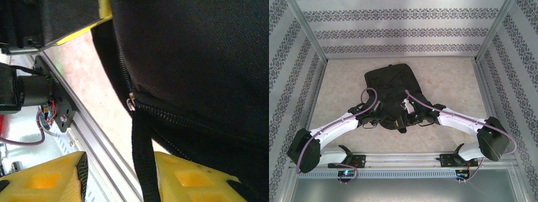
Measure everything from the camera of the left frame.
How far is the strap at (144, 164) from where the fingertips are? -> 1.3 centimetres
